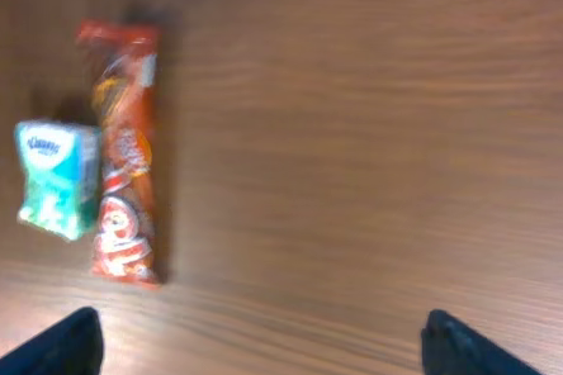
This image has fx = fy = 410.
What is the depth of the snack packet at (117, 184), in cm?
26.8
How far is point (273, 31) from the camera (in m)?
0.237
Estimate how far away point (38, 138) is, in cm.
27.0
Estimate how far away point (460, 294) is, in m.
0.224
